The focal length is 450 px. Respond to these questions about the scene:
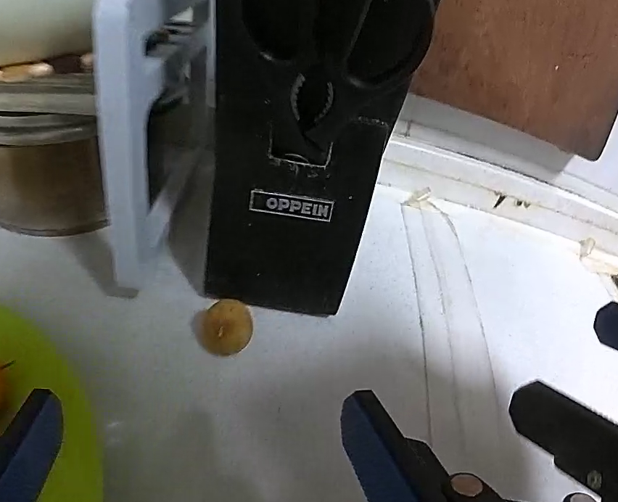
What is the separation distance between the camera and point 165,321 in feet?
0.779

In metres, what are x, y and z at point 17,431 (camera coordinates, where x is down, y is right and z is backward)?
(0.040, -0.063, -0.077)

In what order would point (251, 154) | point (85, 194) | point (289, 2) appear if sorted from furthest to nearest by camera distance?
point (85, 194) → point (251, 154) → point (289, 2)

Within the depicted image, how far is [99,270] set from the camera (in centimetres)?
25.6

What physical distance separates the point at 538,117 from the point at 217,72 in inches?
11.38

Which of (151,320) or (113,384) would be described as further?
(151,320)

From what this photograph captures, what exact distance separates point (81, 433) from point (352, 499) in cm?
12.5

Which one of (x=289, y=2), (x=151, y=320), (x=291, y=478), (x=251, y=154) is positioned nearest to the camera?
(x=289, y=2)

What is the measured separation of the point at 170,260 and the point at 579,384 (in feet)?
0.995

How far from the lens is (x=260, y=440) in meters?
0.196

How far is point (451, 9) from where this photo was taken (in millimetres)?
296

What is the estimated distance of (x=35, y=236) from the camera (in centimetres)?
26.6

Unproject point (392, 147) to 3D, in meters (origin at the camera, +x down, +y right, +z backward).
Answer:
(-0.092, 0.078, -0.393)

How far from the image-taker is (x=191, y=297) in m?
0.256

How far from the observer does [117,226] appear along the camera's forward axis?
0.198 meters

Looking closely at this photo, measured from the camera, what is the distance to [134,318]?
234 millimetres

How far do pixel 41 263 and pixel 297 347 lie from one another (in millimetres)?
170

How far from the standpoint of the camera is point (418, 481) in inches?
3.12

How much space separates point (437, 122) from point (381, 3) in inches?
10.53

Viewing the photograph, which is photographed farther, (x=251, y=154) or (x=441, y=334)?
(x=441, y=334)

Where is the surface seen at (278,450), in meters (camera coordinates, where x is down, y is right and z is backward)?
(0.093, -0.011, -0.195)

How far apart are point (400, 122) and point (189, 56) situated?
21.3 cm

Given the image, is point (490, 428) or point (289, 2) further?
point (490, 428)
